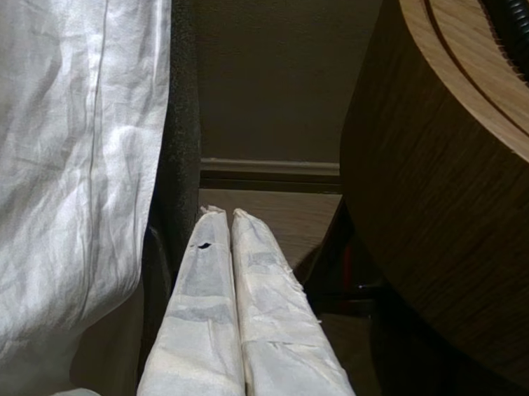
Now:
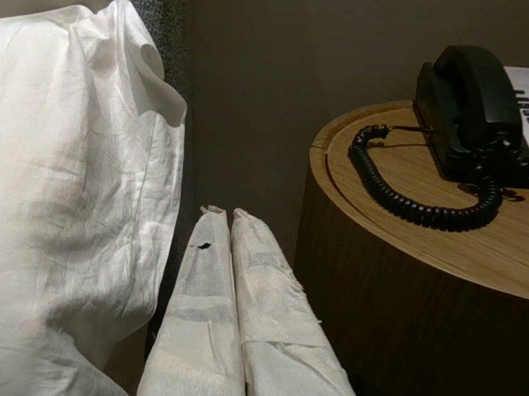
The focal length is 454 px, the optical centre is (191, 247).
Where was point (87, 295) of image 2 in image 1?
[2, 334]
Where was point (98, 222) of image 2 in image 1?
[19, 159]
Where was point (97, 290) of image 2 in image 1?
[28, 304]
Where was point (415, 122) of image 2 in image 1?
out of view
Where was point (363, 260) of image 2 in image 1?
[485, 194]
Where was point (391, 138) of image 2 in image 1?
out of view
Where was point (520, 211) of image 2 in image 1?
out of view
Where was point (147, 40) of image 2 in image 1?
out of view
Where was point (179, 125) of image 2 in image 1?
out of view
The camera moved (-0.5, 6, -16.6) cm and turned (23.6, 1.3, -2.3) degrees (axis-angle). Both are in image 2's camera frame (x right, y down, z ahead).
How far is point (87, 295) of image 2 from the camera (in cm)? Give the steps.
Match in image 1: (2, 334)
Lens distortion: small
Without the rotation = (2, 334) rotated by (-23.6, -1.3, 2.3) degrees = (-56, 550)
Shift in y = 550 - 295 = 255 px
Pixels from centre = 550 - 247 = 303 px
Depth = (focal length * move down - pixels from centre * move ahead) / shift = (454 * 6 - 303 * (-16.6)) / 255 = (2724 - (-5029.8)) / 255 = 7753.8 / 255 = 30.4 cm
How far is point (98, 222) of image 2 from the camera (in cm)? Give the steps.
Match in image 1: (19, 159)
Lens distortion: small
Without the rotation = (19, 159) rotated by (-23.6, -1.3, 2.3) degrees = (6, 342)
Shift in y = 342 - 222 = 120 px
Pixels from centre = 342 - 247 = 95 px
Depth = (focal length * move down - pixels from centre * move ahead) / shift = (454 * 6 - 95 * (-16.6)) / 120 = (2724 - (-1577)) / 120 = 4301 / 120 = 35.8 cm
